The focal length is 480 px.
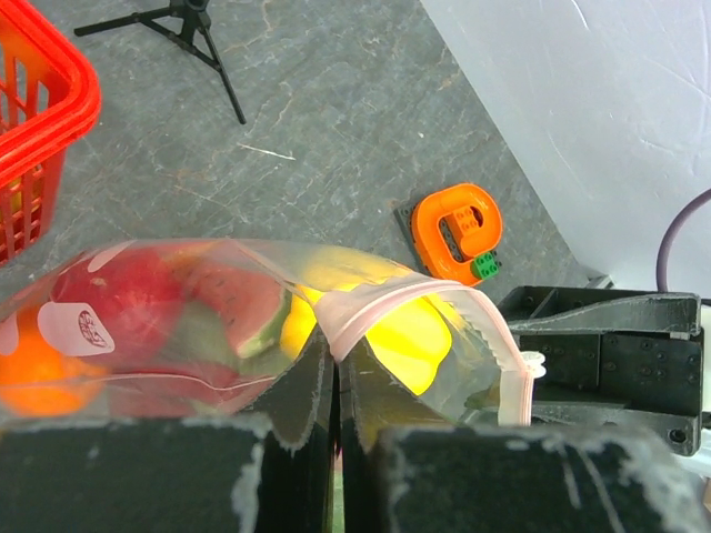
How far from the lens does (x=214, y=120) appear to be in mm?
530

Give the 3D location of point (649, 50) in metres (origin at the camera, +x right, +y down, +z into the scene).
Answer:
(0.361, -0.266, 0.595)

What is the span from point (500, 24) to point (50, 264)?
0.667m

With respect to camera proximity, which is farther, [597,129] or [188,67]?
[597,129]

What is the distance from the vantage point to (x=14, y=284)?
0.406 meters

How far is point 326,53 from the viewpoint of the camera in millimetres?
627

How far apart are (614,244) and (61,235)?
2.416 feet

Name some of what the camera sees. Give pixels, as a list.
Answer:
- pinkish logo (90, 330)
- red fruit (127, 293)

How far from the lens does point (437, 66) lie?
2.367ft

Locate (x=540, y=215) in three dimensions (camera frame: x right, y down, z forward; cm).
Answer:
(28.5, -7.8, 74.7)

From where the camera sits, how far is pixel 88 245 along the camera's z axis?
439mm

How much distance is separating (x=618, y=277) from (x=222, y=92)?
64.5 cm

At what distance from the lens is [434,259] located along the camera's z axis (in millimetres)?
596

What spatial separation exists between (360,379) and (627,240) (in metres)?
0.753

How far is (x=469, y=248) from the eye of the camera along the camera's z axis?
62.1cm

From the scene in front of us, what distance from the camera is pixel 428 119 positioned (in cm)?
68.4

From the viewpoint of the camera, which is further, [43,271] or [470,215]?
[470,215]

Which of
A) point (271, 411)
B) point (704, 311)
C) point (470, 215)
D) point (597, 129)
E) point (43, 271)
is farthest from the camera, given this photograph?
point (597, 129)
